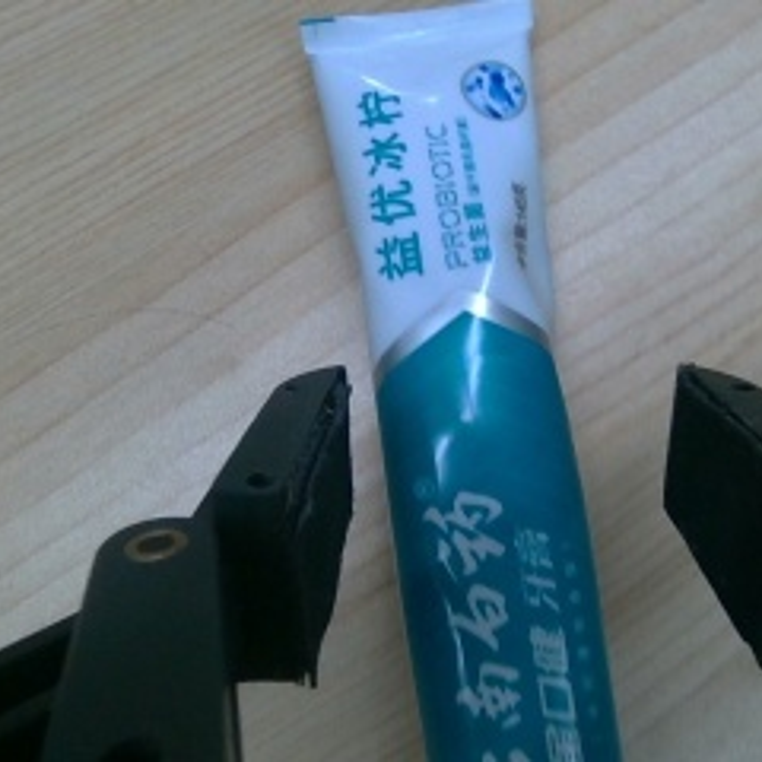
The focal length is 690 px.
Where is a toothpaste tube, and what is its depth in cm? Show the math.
Position in the image: (420, 71)
Opposite edges: (379, 399), (558, 377)
Size in pixels = sqrt((558 - 379)^2 + (399 - 377)^2) = 180 px
True size ≈ 3.1 cm
Depth = focal length * true size / size in pixels = 690 * 3.1 / 180 = 11.9 cm
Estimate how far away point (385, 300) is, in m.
0.121
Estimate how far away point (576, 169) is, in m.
0.140
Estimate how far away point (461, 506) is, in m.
0.112
